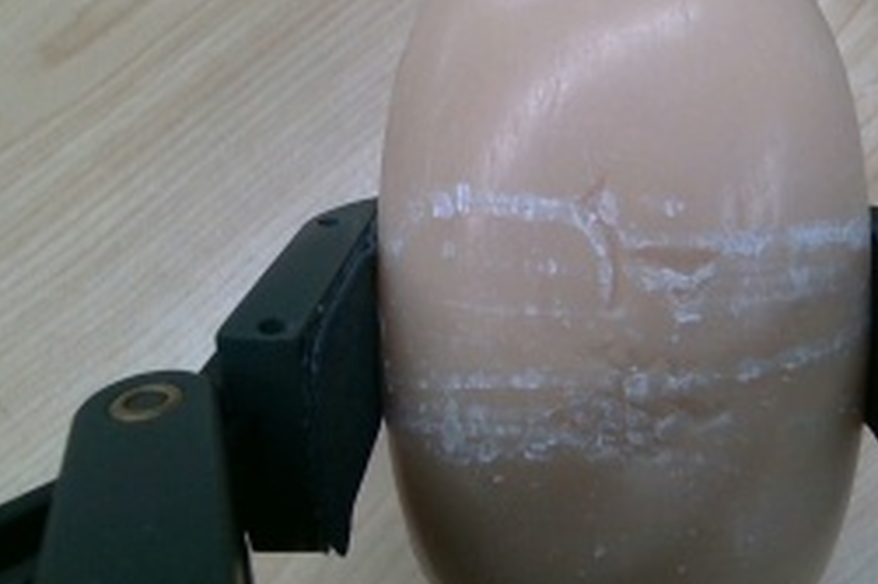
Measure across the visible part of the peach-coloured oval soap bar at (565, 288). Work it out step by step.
Physical size ≈ 5.2 cm
Edges: (383, 288), (865, 288)
Size in the image = 865 - 383 = 482 px
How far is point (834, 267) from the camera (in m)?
0.08
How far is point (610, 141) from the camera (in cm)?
7.3
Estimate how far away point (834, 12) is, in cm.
17.3
